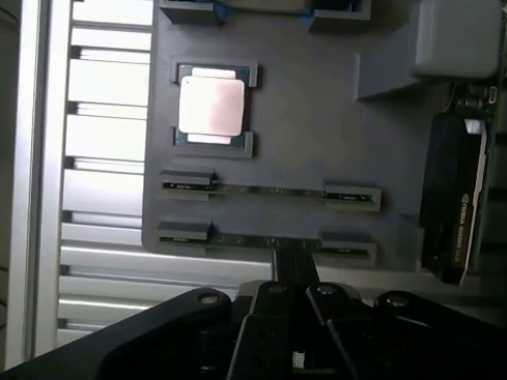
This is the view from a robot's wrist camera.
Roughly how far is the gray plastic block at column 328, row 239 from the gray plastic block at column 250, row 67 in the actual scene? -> 12.6 centimetres.
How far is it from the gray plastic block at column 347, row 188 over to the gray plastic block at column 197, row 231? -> 10.3 centimetres.
